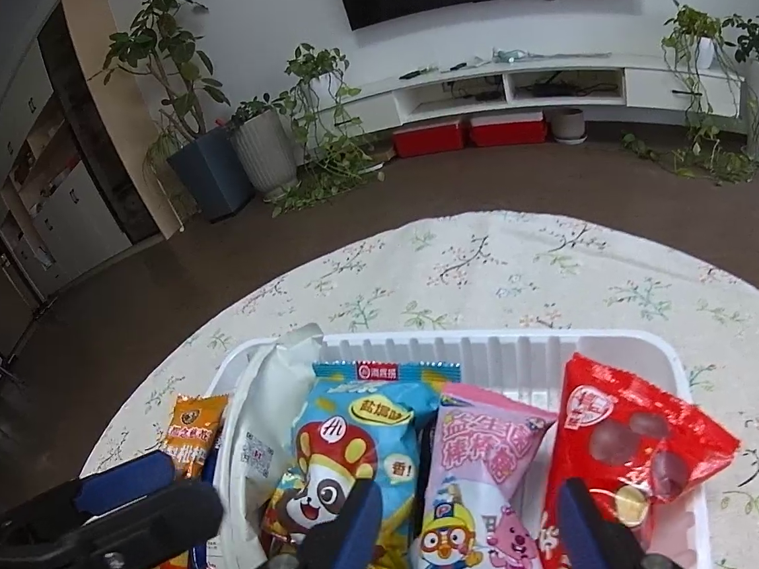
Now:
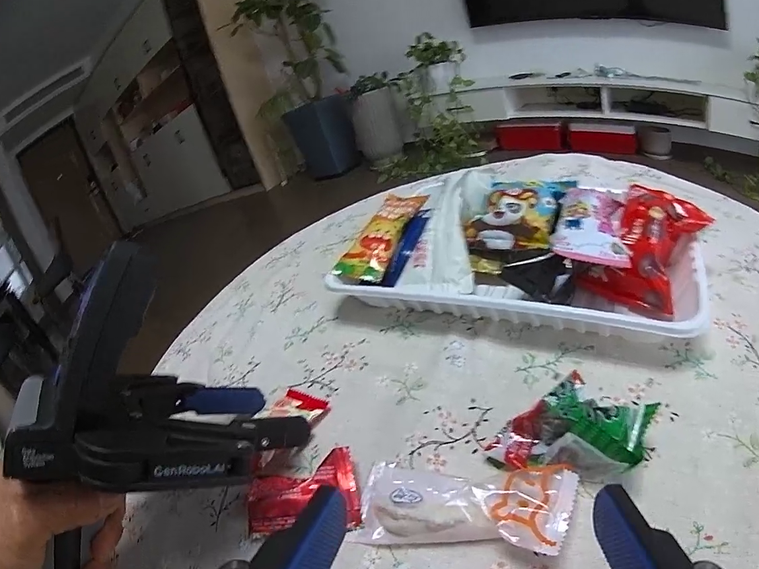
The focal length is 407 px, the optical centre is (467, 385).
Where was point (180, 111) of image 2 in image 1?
[72, 168]
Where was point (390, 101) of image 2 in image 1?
[275, 125]
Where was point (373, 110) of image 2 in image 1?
[258, 138]
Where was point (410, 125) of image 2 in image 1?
[299, 148]
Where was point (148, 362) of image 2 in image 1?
[72, 471]
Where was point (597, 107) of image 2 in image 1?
[499, 96]
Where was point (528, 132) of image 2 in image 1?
[427, 134]
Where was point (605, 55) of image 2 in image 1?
[503, 38]
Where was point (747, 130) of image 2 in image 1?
[670, 100]
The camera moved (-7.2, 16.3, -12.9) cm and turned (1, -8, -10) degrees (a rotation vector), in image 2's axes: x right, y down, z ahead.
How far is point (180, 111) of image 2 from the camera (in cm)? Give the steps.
Same point in image 1: (72, 168)
Lens distortion: too large to triangulate
Depth by eye ≈ 206.5 cm
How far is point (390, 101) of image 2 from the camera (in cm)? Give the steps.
Same point in image 1: (275, 125)
Lens distortion: too large to triangulate
Depth by eye ≈ 176.5 cm
